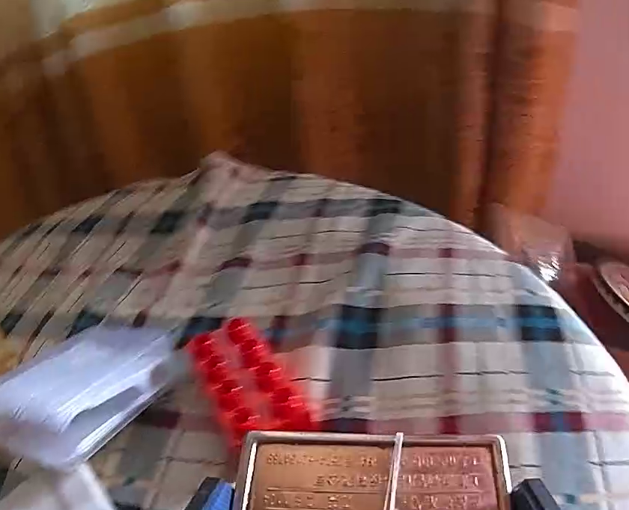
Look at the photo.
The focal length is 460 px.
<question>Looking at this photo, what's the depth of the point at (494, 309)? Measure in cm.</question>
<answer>~19.5 centimetres</answer>
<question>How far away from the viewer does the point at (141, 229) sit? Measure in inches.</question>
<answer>~12.8 inches</answer>
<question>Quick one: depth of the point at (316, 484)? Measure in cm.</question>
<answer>~10.6 centimetres</answer>
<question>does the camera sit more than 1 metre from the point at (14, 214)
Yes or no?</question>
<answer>no</answer>
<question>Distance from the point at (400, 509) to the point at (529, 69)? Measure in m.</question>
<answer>~0.469 metres</answer>
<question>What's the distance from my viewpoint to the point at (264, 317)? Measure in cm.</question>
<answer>~22.4 centimetres</answer>
